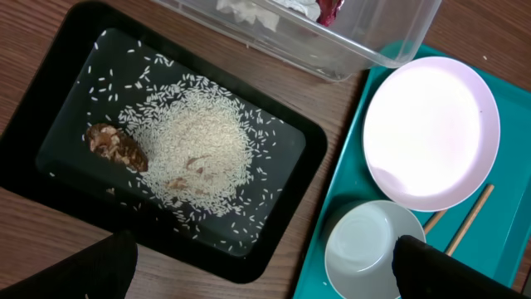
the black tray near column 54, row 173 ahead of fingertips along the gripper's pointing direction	163 mm
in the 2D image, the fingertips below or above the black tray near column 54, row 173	below
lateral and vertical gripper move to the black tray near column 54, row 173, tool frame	left by 217 mm, down by 69 mm
